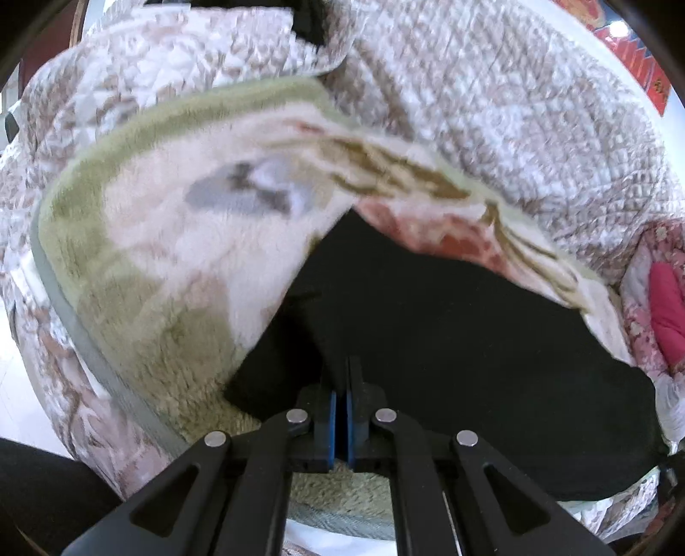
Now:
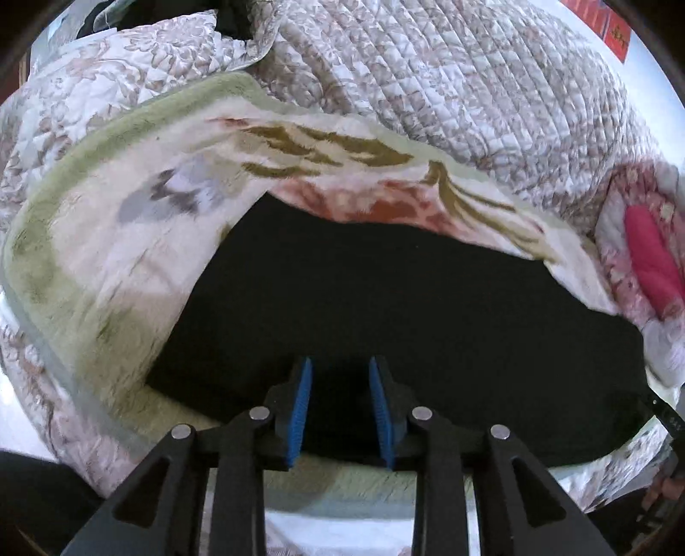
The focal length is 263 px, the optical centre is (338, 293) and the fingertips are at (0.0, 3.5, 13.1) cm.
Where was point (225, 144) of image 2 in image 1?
[307, 149]
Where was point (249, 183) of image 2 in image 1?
[335, 195]
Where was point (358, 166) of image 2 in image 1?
[425, 195]
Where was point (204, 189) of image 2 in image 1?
[293, 191]
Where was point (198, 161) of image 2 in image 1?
[282, 161]
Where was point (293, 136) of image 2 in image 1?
[371, 155]
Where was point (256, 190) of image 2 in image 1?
[341, 204]
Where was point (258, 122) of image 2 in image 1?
[333, 134]
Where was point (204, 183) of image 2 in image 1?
[290, 185]
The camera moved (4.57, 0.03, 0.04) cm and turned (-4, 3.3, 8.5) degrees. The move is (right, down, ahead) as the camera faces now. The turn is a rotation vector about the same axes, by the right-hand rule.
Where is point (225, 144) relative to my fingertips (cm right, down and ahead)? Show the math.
In image 1: (307, 149)
Lens distortion: too large to triangulate
Estimated depth ≈ 19.5 cm
Right of the camera ≈ -10.3 cm
Down from the camera ≈ -13.6 cm
From the fingertips = (right, down, depth) − fingertips = (-10.3, -13.6, 19.5) − (0.0, 3.5, 13.1) = (-10.3, -17.1, 6.4) cm
Between the fingers? no
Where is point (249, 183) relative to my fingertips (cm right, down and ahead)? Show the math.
In image 1: (335, 195)
Lens distortion: too large to triangulate
Estimated depth ≈ 18.9 cm
Right of the camera ≈ -7.1 cm
Down from the camera ≈ -8.8 cm
From the fingertips = (right, down, depth) − fingertips = (-7.1, -8.8, 18.9) − (0.0, 3.5, 13.1) = (-7.1, -12.3, 5.8) cm
Between the fingers? no
